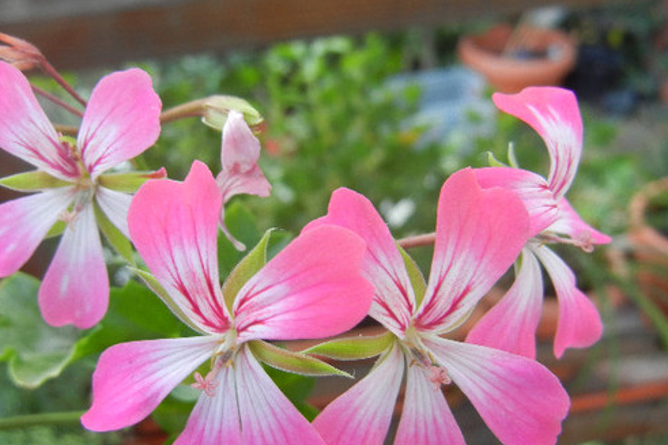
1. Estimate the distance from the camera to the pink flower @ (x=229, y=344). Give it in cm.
About 14.1 cm.
